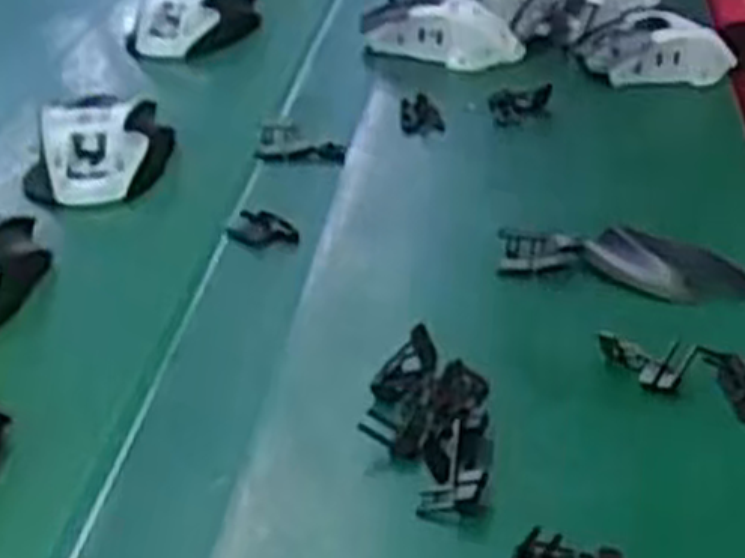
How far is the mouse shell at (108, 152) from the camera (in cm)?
68.0
